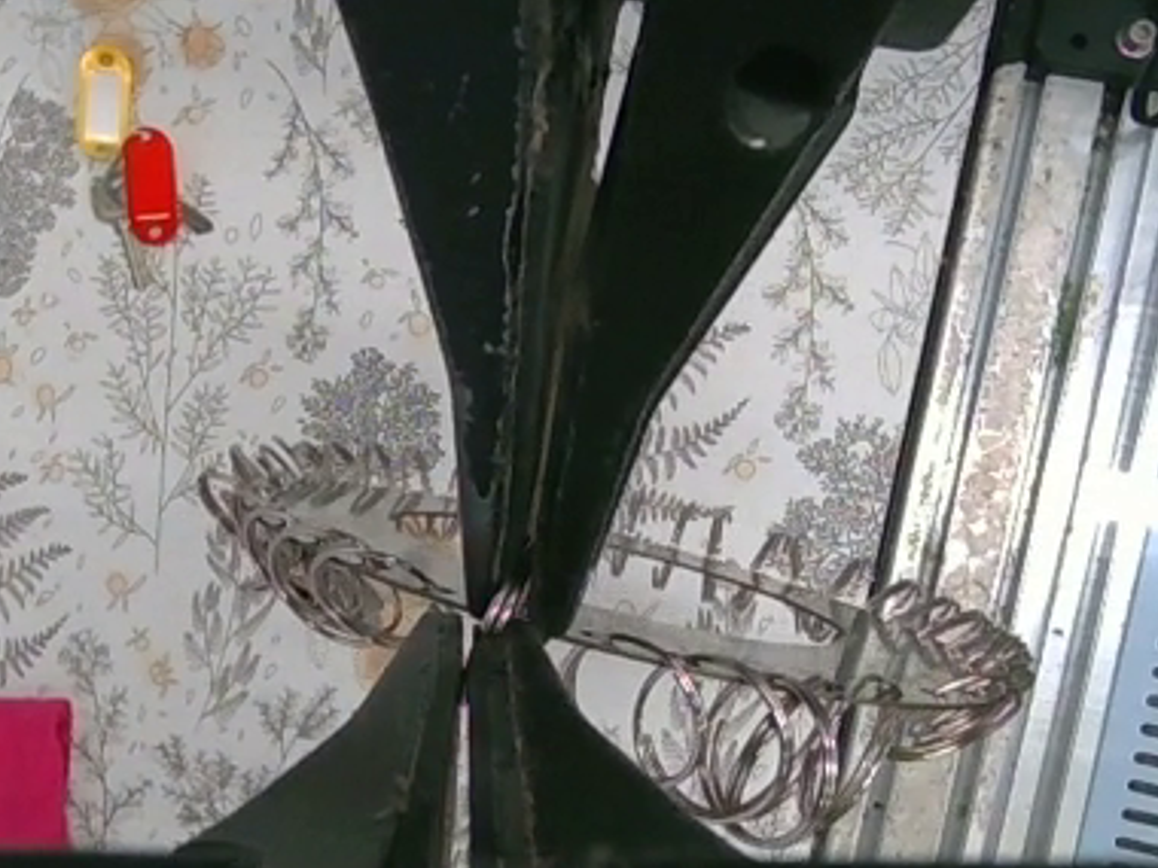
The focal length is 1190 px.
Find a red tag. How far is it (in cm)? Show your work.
Location: (153, 199)
Opposite edges: (144, 128), (157, 243)
Size in the image = sqrt((157 - 144)^2 + (243 - 128)^2) = 116 px
Physical size ≈ 4.8 cm
Depth = focal length * physical size / size in the image = 1190 * 4.8 / 116 = 49.2 cm
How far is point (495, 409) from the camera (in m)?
0.121
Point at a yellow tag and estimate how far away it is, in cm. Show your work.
Location: (105, 77)
Opposite edges: (105, 47), (105, 156)
Size in the image = 156 - 47 = 109 px
Physical size ≈ 4.8 cm
Depth = focal length * physical size / size in the image = 1190 * 4.8 / 109 = 52.4 cm
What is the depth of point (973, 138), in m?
0.459
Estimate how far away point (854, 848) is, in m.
0.457
